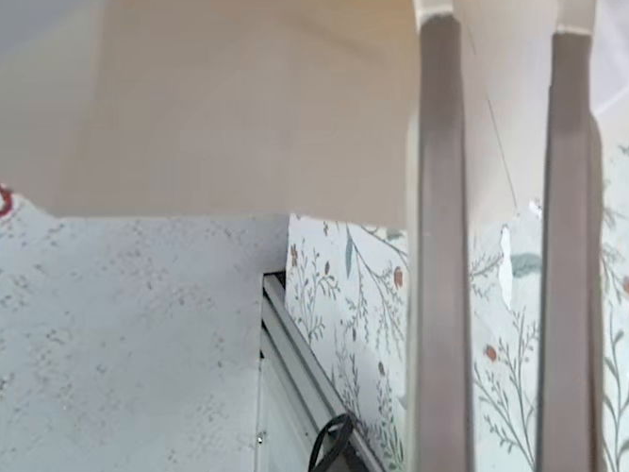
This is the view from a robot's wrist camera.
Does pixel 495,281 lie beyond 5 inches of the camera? yes
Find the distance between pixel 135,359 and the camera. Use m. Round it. 0.63
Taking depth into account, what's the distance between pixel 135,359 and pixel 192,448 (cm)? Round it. 11
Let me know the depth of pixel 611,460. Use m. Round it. 0.19
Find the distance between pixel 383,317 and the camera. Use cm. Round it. 37
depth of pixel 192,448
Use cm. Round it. 67
